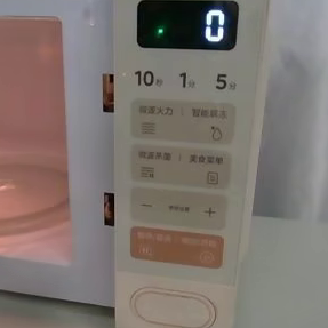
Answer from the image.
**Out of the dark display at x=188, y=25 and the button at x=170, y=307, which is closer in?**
The dark display is closer.

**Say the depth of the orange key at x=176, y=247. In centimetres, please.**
I'd estimate 28.3 cm.

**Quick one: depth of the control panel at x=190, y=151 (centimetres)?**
The camera is 25.9 cm from the control panel at x=190, y=151.

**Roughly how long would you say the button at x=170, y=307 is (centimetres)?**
around 5.7 cm

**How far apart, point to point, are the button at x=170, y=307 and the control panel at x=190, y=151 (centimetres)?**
Best guess: 10.8 cm.

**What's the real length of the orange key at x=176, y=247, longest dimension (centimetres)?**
About 5.8 cm.

